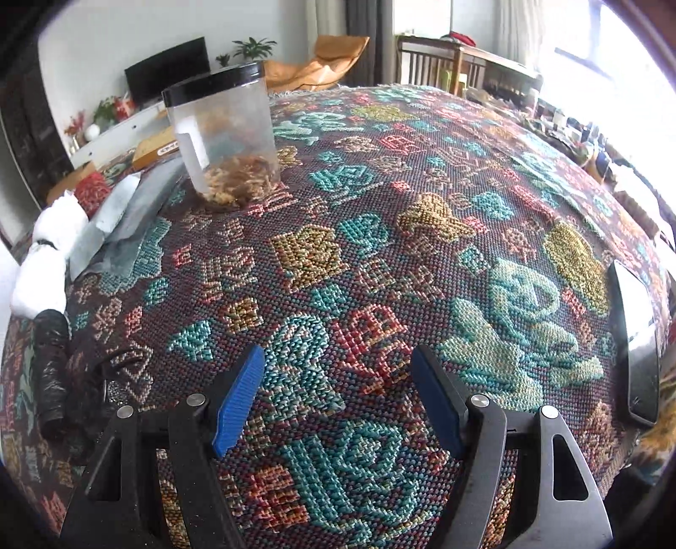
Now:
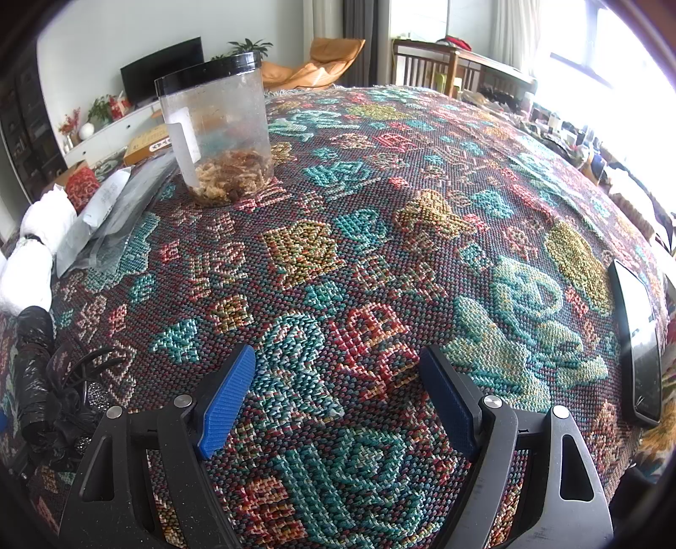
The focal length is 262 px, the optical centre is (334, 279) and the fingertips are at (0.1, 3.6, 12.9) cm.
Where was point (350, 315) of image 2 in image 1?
[352, 316]
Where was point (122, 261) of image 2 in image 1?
[136, 265]
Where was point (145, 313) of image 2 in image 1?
[160, 315]
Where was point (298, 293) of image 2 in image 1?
[304, 295]
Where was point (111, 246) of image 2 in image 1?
[125, 251]
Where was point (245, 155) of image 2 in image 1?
[252, 161]
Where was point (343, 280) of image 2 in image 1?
[346, 283]
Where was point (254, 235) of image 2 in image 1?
[262, 239]
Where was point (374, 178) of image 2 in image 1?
[377, 183]
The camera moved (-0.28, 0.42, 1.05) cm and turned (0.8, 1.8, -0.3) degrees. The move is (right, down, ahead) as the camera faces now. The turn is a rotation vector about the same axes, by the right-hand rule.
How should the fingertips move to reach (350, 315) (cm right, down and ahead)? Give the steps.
In image 1: (352, 316)
Lens distortion: small
Without the rotation = (352, 316) rotated by (-0.8, -1.8, 0.3) degrees = (344, 320)
Parallax in x = 344 − 350 = -6 px, too small to triangulate
Estimated depth ≈ 13.6 cm
Right of the camera = (x − centre x) × depth ÷ focal length = (350 − 334) × 13.6 ÷ 262 = 0.8 cm
Down from the camera = (y − centre y) × depth ÷ focal length = (315 − 279) × 13.6 ÷ 262 = 1.9 cm
Offset = (right, down, depth) − fingertips = (0.8, 1.9, 13.6) − (0.1, 3.6, 12.9) = (0.7, -1.7, 0.7) cm
Between the fingers? maybe
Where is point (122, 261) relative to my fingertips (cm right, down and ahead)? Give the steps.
In image 1: (136, 265)
Lens distortion: too large to triangulate
Estimated depth ≈ 16.5 cm
Right of the camera ≈ -17.7 cm
Down from the camera ≈ -1.6 cm
Offset = (right, down, depth) − fingertips = (-17.7, -1.6, 16.5) − (0.1, 3.6, 12.9) = (-17.8, -5.2, 3.6) cm
Between the fingers? no
